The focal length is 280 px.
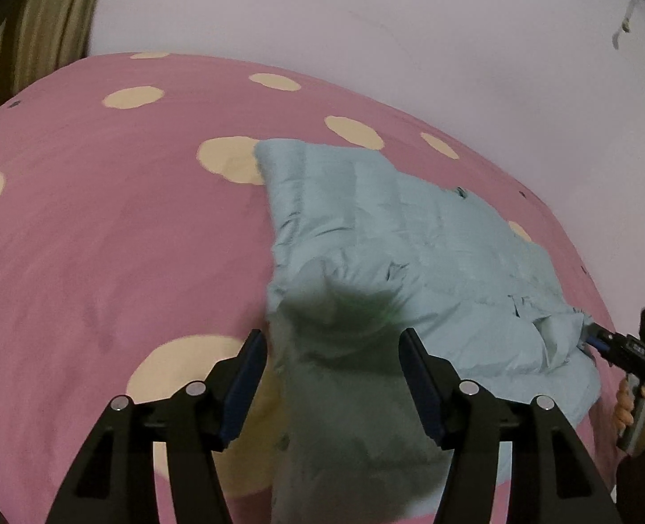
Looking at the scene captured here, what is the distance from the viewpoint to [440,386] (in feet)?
0.236

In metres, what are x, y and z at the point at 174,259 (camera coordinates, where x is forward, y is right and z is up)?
(0.183, -0.110, 0.002)

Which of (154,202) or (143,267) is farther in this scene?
(154,202)

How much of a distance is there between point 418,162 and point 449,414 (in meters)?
0.472

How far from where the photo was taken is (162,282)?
16.9 centimetres

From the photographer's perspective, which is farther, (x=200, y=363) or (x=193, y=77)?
(x=193, y=77)

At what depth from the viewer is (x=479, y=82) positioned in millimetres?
558

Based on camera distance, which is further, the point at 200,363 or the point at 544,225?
the point at 544,225

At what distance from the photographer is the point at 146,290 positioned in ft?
0.525

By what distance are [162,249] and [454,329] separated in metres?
0.218

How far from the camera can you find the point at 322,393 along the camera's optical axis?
0.117 meters

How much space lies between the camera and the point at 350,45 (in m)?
0.521

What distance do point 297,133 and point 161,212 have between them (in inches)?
9.34

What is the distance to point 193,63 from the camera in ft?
1.417

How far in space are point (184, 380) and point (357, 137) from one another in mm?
424

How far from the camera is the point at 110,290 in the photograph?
0.147m

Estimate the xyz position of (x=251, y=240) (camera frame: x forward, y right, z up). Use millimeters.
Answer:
(222, -59, 18)

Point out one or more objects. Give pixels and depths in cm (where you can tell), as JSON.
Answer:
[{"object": "pink bed", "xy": [111, 246], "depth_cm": 16.5}, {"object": "jacket", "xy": [405, 246]}]
